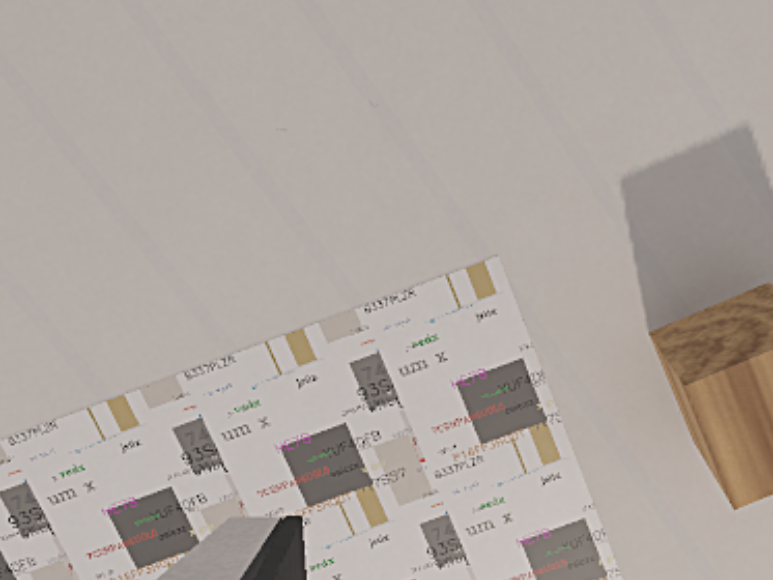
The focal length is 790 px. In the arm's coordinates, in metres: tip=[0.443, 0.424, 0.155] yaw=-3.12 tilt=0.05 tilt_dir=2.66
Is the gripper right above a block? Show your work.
Block: pixel (761, 394)
Where the gripper would land: (521, 281)
Offset right in the image ≈ 0.056 m
Offset up in the image ≈ -0.019 m
Image right, in the arm's axes = (cos(yaw), sin(yaw)) = (cos(-3.12), sin(-3.12)) = (-1.000, -0.022)
Image up, in the arm's axes = (-sin(yaw), cos(yaw)) = (0.022, -1.000)
Move = offset right * image right + offset up * image up = 0.056 * (-1.000, -0.022) + (-0.019) * (0.022, -1.000) = (-0.056, 0.018) m
New position = tip + move = (0.443, 0.424) + (-0.056, 0.018) = (0.387, 0.442) m
Length of the move = sqrt((-0.056)^2 + 0.018^2) = 0.059 m
Lined up (within 0.02 m)? 0.059 >= 0.02, so no
